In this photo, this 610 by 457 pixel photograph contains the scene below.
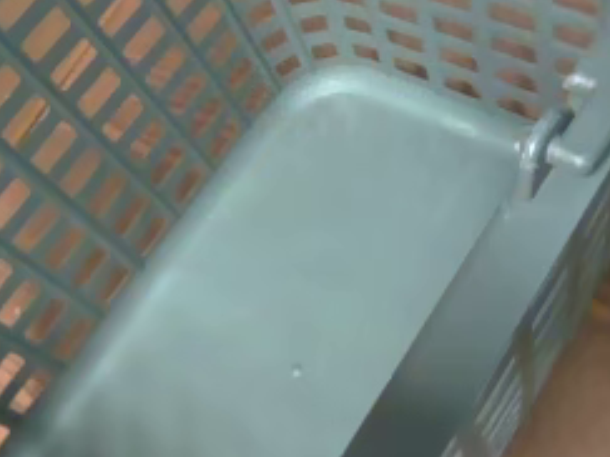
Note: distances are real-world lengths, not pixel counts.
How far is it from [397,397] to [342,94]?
1.229 feet

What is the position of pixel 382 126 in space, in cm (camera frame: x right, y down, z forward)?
(4.8, -6.3, 49.8)

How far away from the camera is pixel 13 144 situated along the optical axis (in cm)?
39.2

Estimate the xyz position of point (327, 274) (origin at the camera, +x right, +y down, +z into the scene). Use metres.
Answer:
(0.013, 0.026, 0.469)

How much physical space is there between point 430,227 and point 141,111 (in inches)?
6.77

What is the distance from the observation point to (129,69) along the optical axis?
0.417 meters

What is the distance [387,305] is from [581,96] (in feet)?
0.947

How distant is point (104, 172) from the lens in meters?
0.436

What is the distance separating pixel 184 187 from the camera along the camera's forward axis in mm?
494

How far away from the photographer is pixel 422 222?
464mm

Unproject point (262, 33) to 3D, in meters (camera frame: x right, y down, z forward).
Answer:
(-0.025, -0.116, 0.480)

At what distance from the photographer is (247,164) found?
51.3 cm

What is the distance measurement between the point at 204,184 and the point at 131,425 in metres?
0.147

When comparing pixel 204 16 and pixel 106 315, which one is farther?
pixel 106 315

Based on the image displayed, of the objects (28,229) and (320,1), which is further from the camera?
(320,1)

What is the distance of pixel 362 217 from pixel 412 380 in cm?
31.8

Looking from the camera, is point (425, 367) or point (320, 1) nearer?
point (425, 367)

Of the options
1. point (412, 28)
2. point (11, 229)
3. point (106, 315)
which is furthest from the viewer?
point (106, 315)

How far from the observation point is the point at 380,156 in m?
0.490

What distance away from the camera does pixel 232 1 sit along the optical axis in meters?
0.452

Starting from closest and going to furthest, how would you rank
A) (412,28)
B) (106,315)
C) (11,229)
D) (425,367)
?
(425,367) → (11,229) → (412,28) → (106,315)

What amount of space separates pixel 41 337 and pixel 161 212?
3.85 inches

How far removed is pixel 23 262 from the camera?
421 mm
